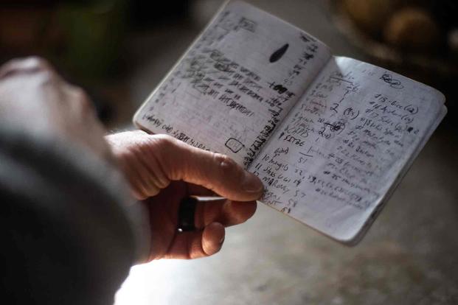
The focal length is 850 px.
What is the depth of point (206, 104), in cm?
63.5
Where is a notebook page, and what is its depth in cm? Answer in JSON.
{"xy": [345, 146], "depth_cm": 58.7}
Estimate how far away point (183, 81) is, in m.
0.651
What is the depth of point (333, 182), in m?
0.574
